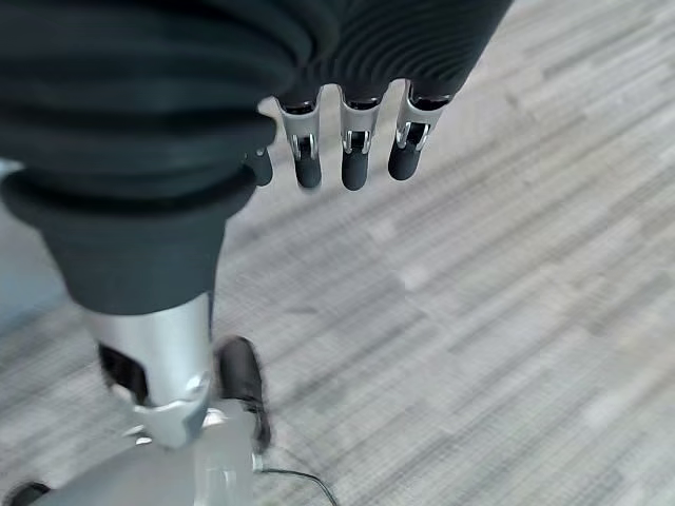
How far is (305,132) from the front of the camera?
0.529 ft

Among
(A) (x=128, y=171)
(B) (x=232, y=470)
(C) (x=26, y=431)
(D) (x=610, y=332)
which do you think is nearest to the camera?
(A) (x=128, y=171)

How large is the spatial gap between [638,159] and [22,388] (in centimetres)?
120.9

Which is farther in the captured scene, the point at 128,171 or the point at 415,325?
the point at 415,325

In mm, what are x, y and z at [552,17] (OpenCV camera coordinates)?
(583, -637, 839)

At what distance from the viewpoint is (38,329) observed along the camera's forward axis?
50.8 centimetres

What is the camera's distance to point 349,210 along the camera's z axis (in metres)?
0.62

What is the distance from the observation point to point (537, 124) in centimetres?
71.5

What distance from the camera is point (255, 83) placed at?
0.06 metres

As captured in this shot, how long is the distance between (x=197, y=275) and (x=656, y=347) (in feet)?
2.75

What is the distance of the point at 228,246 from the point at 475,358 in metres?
0.47

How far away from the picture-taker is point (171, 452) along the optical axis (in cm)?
21.4

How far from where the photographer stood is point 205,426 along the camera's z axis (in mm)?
266

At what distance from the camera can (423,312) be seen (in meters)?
0.58

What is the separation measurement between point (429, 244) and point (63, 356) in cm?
62.5

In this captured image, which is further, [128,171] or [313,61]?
[313,61]

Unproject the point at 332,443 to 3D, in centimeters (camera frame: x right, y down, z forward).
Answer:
(1.7, 27.2, 51.9)

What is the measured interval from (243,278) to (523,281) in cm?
50.4

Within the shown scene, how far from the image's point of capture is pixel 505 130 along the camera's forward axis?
2.313 ft

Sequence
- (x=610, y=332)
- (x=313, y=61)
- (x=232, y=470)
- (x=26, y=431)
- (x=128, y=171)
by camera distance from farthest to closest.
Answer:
1. (x=610, y=332)
2. (x=26, y=431)
3. (x=232, y=470)
4. (x=313, y=61)
5. (x=128, y=171)

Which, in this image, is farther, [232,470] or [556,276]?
[556,276]

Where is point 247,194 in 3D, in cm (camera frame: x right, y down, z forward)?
(-1.6, -1.6, 7.2)

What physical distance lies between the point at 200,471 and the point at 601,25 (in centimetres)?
127.1
